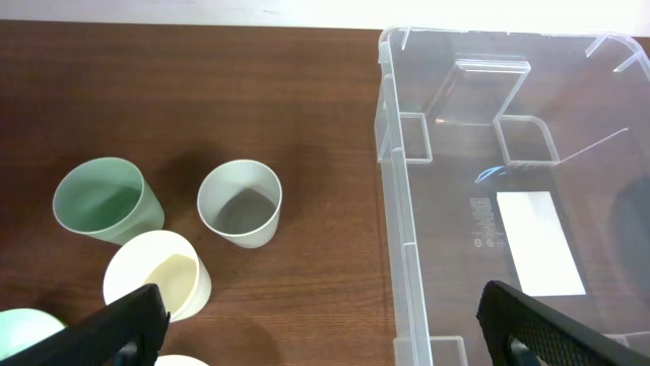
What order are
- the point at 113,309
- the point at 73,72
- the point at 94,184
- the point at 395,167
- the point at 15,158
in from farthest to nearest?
the point at 73,72
the point at 15,158
the point at 94,184
the point at 395,167
the point at 113,309

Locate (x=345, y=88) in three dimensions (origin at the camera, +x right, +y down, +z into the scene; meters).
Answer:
(0.029, -0.137, 0.478)

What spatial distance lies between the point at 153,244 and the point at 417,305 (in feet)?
0.763

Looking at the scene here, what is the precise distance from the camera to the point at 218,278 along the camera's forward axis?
35.3 centimetres

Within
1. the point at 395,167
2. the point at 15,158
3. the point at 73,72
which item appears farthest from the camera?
the point at 73,72

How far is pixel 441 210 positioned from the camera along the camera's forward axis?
0.398m

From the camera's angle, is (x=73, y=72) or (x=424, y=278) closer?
(x=424, y=278)

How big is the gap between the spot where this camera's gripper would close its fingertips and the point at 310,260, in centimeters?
27.7

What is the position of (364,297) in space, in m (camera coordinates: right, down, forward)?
(0.041, 0.121, 0.353)

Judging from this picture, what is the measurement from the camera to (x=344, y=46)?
0.516 m

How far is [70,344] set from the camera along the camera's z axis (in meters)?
0.062

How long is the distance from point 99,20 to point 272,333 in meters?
0.534

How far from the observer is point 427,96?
16.57 inches

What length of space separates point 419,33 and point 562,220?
28.3 cm

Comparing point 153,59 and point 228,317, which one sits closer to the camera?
point 228,317

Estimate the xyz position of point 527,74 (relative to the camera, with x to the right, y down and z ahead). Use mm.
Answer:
(241, -130, 390)

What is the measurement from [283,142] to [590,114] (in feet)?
1.240

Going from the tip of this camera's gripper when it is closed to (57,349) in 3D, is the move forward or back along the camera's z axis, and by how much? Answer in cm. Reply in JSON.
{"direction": "back", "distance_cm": 3.5}

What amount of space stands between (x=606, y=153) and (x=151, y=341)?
473mm

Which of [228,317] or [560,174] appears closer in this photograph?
[228,317]

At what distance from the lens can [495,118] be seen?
1.485 ft

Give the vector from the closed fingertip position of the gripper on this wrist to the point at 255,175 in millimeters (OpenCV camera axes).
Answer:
(-71, -42, 242)

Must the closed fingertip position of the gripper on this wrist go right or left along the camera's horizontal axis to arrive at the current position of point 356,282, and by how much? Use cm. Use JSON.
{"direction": "right", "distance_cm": 3.5}

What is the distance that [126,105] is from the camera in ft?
1.465

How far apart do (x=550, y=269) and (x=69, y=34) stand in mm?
736

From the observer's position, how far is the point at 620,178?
35.7 cm

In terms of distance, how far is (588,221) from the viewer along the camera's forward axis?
402 mm
